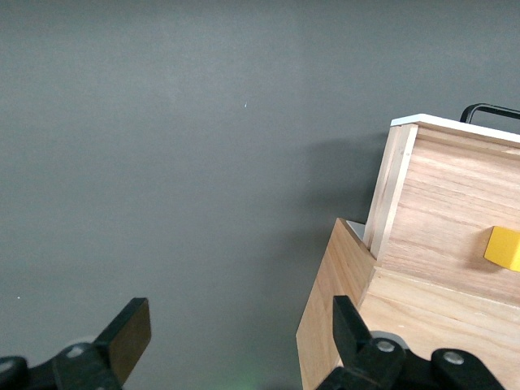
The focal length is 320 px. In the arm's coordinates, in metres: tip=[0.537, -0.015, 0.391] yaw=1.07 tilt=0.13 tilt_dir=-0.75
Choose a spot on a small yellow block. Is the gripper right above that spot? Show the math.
Small yellow block: at (502, 251)
Where the gripper would land: (263, 185)
Error right in the picture ≈ 0.319 m
Error up in the picture ≈ -0.067 m
Picture right, in the arm's axes = (cos(yaw), sin(yaw)) = (cos(1.07), sin(1.07)) = (0.480, 0.877)
Picture up, in the arm's axes = (-sin(yaw), cos(yaw)) = (-0.877, 0.480)
Move = error right · picture right + error up · picture up = 0.319 · (0.480, 0.877) + (-0.067) · (-0.877, 0.480) = (0.212, 0.248) m
Target = tip + move = (0.537, -0.015) + (0.212, 0.248) = (0.749, 0.233) m
Distance to move = √(0.212² + 0.248²) = 0.326 m
Lined up (within 0.02 m)? 0.326 ≥ 0.02, so no
